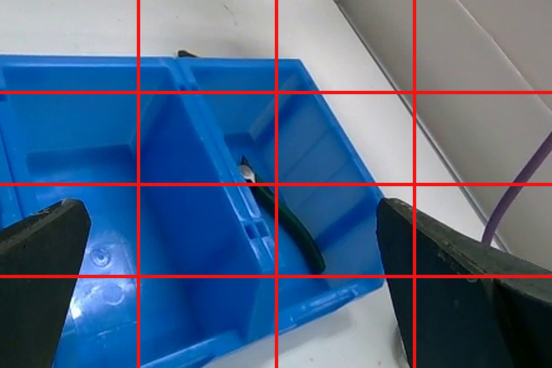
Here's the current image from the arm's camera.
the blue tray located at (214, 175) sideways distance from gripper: Left: 19 mm.
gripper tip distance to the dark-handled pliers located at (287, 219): 369 mm.
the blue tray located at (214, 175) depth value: 375 mm.
